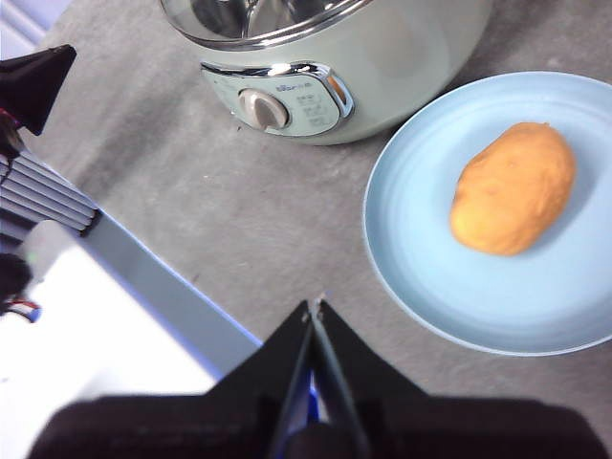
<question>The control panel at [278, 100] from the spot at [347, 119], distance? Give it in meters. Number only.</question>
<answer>0.055</answer>
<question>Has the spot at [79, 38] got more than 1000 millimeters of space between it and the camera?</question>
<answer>No.</answer>
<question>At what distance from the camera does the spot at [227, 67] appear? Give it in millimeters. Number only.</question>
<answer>302</answer>
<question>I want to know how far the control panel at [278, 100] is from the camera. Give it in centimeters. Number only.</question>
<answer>30.6</answer>
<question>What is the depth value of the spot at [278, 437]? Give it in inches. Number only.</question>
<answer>2.9</answer>
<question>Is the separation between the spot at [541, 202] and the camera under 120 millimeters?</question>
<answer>No.</answer>
